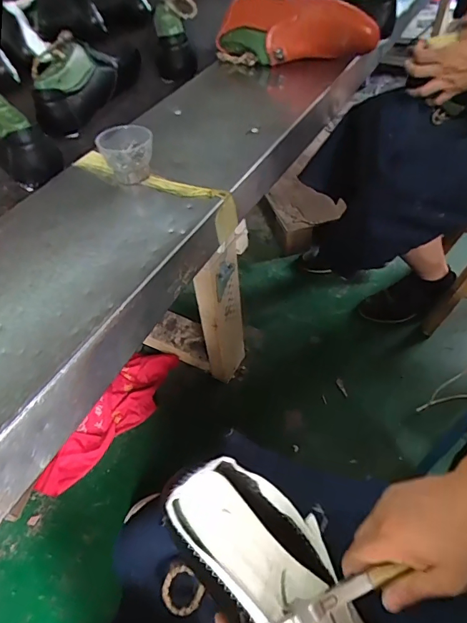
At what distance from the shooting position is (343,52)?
69.6cm

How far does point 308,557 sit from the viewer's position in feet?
1.30

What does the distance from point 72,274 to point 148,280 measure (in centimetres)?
7.9

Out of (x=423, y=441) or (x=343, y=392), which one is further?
(x=343, y=392)

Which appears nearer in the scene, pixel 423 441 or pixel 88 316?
pixel 88 316

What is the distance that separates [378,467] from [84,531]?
0.68 meters

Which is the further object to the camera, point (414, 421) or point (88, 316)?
point (414, 421)

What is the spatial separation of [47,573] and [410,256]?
3.385 ft

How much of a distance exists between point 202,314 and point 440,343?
2.242ft

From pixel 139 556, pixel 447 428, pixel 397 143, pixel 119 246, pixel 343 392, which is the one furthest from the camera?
pixel 343 392

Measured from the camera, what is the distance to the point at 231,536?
38.8cm

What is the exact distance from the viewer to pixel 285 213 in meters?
1.43

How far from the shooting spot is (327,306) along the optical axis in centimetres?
128.2

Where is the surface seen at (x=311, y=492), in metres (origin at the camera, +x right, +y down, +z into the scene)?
(0.079, 0.185, 0.447)

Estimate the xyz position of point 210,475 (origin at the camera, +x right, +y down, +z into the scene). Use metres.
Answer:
(-0.021, 0.154, 0.413)

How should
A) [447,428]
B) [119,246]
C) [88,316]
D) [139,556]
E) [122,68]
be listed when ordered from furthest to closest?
[447,428] > [122,68] > [139,556] > [119,246] > [88,316]

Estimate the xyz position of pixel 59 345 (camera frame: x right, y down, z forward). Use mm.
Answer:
(-155, 30, 392)

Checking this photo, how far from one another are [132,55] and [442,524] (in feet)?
2.88

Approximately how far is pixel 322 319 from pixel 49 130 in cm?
83.3

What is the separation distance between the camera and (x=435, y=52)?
798 mm

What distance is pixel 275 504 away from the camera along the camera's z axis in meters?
0.42

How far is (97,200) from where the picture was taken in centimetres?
52.9

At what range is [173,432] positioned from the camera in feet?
3.61
